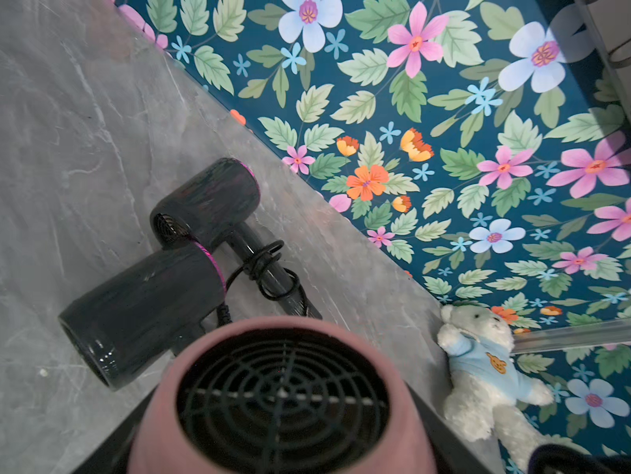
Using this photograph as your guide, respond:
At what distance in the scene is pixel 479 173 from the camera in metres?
0.47

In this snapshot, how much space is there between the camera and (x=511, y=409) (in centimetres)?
52.0

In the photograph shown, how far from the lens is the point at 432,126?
43.5 cm

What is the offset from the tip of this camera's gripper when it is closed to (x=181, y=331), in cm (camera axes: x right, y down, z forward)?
(-10.6, 2.6, 12.2)

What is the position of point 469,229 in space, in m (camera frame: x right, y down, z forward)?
(0.297, -0.014, 0.555)

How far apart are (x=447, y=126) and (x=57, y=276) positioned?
1.696ft

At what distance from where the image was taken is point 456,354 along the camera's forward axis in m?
0.58

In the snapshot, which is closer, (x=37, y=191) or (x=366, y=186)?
(x=37, y=191)

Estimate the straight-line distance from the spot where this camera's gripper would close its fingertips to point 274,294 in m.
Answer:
0.24

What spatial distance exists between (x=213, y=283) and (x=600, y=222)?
631 mm

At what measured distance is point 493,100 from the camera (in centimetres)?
39.9

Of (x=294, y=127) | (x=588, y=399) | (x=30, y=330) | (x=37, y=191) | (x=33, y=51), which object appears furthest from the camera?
(x=588, y=399)

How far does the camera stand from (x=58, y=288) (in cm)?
20.5

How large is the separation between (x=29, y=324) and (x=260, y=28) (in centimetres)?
42.1

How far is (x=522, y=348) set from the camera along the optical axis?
739 mm

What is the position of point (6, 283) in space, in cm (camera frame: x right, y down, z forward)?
(-24.7, 3.4, 18.5)

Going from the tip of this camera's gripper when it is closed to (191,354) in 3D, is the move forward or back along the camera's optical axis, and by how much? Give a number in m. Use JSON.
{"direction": "back", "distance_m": 0.022}

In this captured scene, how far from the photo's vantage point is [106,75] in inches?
12.23

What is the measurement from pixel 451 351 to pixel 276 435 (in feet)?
2.04

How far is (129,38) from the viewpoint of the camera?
1.170 ft

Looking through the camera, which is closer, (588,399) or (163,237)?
(163,237)

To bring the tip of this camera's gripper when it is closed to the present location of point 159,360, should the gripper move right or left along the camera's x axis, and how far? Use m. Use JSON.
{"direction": "left", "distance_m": 0.139}

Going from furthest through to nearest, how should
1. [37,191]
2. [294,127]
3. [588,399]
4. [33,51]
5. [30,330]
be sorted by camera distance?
[588,399]
[294,127]
[33,51]
[37,191]
[30,330]

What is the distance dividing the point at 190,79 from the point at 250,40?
4.39 inches

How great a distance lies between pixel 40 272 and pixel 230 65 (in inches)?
14.50

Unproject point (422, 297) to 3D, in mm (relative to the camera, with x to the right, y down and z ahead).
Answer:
(244, 132, 647)

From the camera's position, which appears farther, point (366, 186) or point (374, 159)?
point (366, 186)
